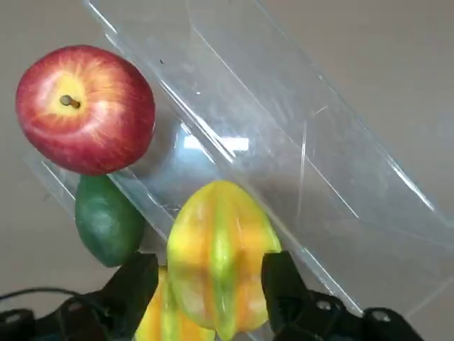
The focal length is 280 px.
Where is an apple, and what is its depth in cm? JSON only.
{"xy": [86, 101], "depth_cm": 15.0}
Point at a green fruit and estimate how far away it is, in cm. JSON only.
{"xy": [111, 225], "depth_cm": 23.0}
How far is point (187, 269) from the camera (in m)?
0.168
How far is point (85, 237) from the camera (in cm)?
23.5
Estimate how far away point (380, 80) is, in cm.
29.9
